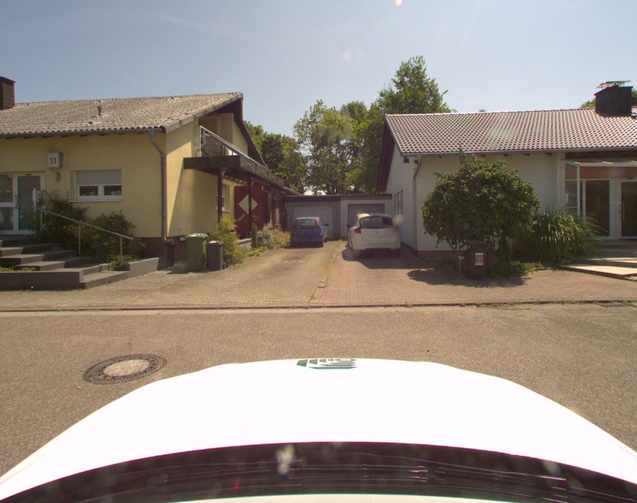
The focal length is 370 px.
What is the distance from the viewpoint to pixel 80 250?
10.3 metres

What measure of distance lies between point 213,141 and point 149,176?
383 centimetres

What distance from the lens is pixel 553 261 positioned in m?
10.5

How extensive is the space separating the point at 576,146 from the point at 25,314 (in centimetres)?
1481

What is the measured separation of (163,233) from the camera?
1112 cm

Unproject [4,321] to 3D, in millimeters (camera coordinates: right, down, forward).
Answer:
(-4766, 1032, 5702)

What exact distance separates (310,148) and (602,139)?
39.7 metres

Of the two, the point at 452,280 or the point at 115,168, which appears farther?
the point at 115,168

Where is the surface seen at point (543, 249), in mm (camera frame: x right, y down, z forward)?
(6614, -66, 10696)

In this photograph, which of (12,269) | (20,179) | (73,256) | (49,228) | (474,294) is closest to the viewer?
(474,294)

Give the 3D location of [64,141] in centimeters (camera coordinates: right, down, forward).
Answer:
(-795, -342, 1126)

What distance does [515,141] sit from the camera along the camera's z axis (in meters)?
12.5

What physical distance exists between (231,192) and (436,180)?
10179 millimetres

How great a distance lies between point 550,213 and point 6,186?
18400 mm

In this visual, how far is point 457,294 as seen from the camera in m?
7.28

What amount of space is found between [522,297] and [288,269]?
241 inches

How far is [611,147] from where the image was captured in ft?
36.8

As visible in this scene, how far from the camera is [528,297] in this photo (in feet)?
22.6

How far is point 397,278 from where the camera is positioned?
906 centimetres

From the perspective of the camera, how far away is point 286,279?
30.5 ft

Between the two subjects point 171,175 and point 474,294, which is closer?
point 474,294

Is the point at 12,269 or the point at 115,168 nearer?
the point at 12,269

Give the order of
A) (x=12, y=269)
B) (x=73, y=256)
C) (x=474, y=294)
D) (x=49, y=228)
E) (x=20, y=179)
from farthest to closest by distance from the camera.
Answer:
(x=20, y=179) → (x=49, y=228) → (x=73, y=256) → (x=12, y=269) → (x=474, y=294)
